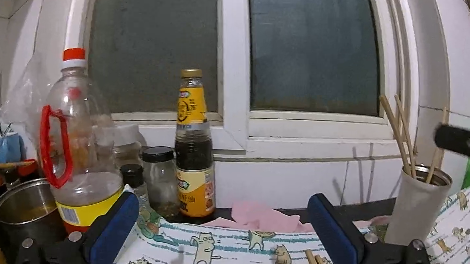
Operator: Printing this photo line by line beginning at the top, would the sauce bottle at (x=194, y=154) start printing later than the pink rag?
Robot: no
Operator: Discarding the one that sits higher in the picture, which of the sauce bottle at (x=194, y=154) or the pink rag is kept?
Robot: the pink rag
